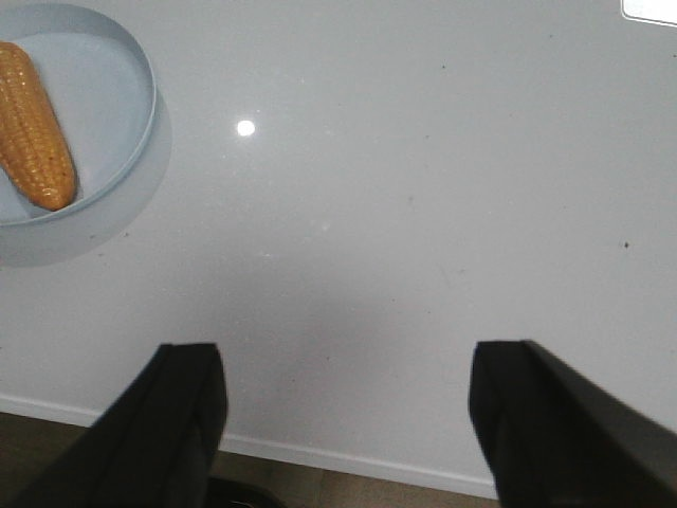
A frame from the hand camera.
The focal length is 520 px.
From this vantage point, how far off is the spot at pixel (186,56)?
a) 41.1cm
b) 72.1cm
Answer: a
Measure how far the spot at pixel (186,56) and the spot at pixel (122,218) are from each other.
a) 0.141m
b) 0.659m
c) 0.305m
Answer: a
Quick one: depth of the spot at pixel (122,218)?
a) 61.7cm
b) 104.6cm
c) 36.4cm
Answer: c
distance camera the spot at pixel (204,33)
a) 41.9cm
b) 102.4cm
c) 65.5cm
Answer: a
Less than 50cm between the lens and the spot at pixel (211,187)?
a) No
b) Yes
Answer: b
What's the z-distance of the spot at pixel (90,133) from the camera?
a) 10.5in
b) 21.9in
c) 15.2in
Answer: c
